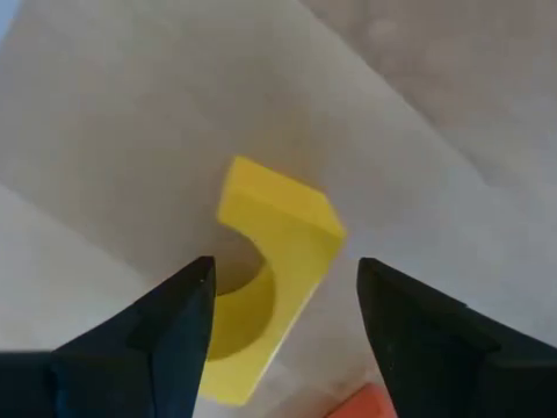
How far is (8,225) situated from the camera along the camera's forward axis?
113mm

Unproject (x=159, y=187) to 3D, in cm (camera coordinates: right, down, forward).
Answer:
(-3.6, -0.7, 11.3)

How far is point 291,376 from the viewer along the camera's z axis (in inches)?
5.71

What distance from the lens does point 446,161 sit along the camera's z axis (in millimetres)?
117

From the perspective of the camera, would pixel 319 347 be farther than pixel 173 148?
Yes

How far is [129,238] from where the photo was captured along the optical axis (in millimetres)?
118

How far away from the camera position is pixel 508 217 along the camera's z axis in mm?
126

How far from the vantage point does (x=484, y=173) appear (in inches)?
4.69

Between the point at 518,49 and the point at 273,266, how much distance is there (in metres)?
0.09

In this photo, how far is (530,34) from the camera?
10.5 centimetres

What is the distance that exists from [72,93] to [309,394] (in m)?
0.14

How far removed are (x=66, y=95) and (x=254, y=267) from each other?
2.99 inches

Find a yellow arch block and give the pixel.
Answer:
(266, 273)

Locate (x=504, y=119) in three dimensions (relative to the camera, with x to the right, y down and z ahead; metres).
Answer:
(0.065, -0.026, 0.113)

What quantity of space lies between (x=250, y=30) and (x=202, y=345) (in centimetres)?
7.9

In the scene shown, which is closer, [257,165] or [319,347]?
[257,165]

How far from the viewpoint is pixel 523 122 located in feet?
0.37
